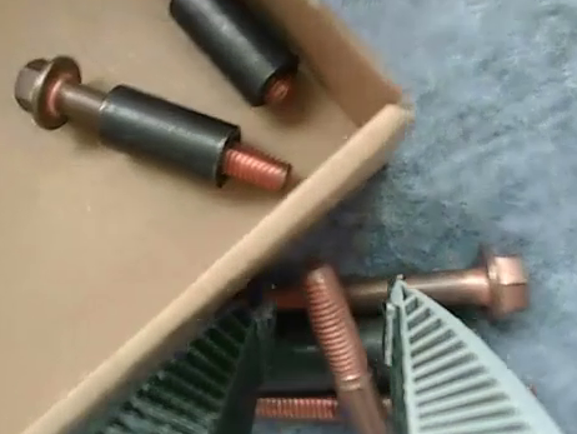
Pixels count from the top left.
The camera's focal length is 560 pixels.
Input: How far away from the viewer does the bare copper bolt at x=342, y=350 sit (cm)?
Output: 13.0 centimeters
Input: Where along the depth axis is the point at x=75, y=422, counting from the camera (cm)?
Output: 11.0 centimeters
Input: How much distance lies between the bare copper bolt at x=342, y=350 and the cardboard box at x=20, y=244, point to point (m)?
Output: 0.101 meters
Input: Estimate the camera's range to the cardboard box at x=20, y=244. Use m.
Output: 0.168 meters
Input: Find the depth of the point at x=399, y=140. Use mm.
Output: 119 millimeters
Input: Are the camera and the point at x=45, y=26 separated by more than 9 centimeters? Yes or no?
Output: yes
